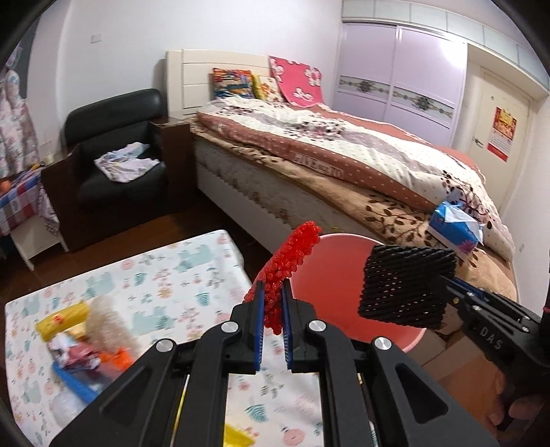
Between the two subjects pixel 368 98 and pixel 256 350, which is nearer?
pixel 256 350

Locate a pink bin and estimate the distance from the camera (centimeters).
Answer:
(337,292), 39.9 centimeters

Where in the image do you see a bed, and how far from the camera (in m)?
(344, 154), 0.566 m

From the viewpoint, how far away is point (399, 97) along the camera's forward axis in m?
1.840

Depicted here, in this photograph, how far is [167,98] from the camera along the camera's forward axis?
123.3 centimetres

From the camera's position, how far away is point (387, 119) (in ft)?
6.924

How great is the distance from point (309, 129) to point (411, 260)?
0.769m

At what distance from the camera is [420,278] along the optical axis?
0.525 feet

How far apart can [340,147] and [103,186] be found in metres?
1.103

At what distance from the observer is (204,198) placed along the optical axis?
1.315 m

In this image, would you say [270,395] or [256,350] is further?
[270,395]

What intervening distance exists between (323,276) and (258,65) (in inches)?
80.32

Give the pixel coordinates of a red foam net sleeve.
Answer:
[288,261]

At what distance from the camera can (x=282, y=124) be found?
34.58 inches

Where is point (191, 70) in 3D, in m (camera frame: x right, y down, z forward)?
(-0.646, -1.290, 1.212)

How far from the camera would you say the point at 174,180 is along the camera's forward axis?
3.633 ft

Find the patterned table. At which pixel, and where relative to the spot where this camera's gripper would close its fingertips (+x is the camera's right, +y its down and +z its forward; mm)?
(164,275), offset (-166, 29, 158)

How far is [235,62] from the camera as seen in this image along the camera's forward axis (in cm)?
139.2

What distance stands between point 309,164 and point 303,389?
1.953 ft

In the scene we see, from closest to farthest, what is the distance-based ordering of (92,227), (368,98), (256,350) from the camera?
(256,350)
(92,227)
(368,98)

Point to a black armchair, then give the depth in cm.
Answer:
(119, 144), 105.6 cm

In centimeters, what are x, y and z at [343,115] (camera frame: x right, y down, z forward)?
(63.1, -107.1, 162.6)
